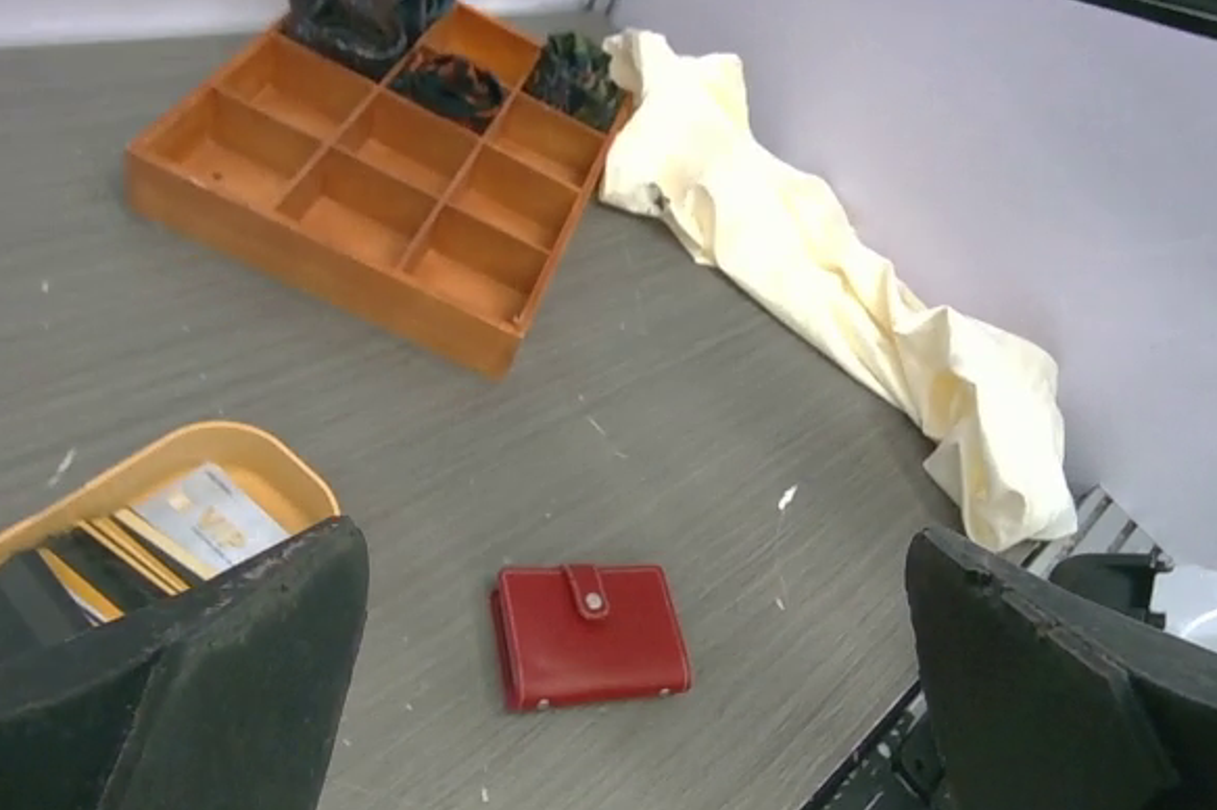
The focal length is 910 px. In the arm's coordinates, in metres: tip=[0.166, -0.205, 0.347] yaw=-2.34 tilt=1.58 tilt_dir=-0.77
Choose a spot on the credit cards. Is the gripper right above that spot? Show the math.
Credit cards: at (193, 516)
Where the gripper would land: below the picture
Offset right in the picture ≈ -0.108 m
Offset up in the picture ≈ 0.171 m
Picture right, in the arm's axes = (cos(yaw), sin(yaw)) = (cos(-2.34), sin(-2.34)) = (-0.696, -0.718)
Picture up, in the arm's axes = (-sin(yaw), cos(yaw)) = (0.718, -0.696)
Move = offset right · picture right + offset up · picture up = -0.108 · (-0.696, -0.718) + 0.171 · (0.718, -0.696) = (0.198, -0.041) m
New position = tip + move = (0.166, -0.205) + (0.198, -0.041) = (0.364, -0.246) m
Distance to move = √(0.198² + (-0.041)²) = 0.202 m
Lined up (within 0.02 m)? 0.202 ≥ 0.02, so no
